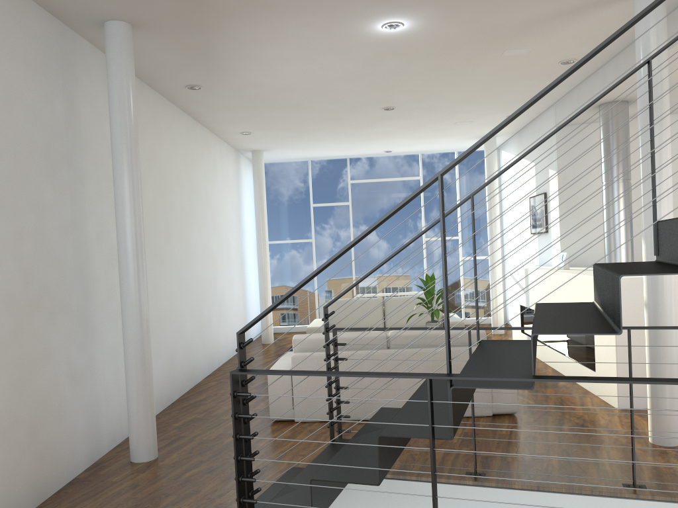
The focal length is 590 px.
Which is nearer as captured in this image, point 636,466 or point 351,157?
point 636,466

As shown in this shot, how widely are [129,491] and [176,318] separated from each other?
2.03m

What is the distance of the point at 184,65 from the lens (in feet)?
12.9

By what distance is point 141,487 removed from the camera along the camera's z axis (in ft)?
9.42

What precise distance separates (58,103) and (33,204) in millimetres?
620

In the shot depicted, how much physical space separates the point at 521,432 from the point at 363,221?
5.16 m

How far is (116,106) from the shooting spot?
317cm

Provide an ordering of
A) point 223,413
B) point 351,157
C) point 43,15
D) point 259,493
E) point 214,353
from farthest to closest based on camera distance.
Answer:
point 351,157, point 214,353, point 223,413, point 43,15, point 259,493

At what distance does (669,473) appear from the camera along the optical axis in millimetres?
2714

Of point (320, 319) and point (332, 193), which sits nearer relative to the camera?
point (320, 319)

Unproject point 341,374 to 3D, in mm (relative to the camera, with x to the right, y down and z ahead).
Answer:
(7, 339, 1885)

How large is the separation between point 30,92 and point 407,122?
3970 mm

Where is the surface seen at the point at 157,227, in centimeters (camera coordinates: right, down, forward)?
(-136, -31, 441)

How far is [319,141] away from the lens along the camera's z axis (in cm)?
690

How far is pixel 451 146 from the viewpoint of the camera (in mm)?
7676

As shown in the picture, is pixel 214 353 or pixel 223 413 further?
pixel 214 353

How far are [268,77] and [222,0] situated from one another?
4.32ft

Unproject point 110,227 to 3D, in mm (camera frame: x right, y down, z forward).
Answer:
(-1403, -260, 3611)

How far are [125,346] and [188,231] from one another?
2.07 meters

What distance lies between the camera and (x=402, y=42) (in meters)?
3.71

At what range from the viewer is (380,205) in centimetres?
823

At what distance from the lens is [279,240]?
27.3 ft

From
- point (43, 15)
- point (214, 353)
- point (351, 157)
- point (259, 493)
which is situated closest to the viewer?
point (259, 493)
